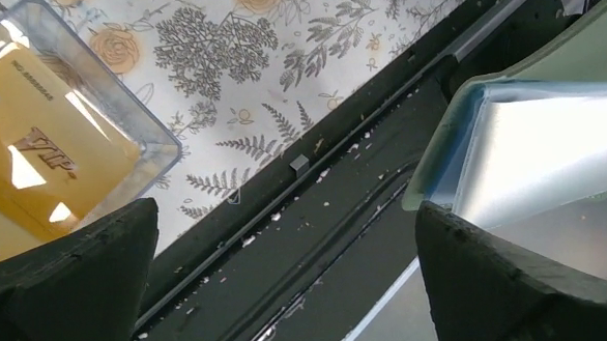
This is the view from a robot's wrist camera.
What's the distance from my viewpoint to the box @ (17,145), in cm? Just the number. 22.1
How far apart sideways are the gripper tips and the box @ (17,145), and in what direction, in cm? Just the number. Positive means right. -13.4
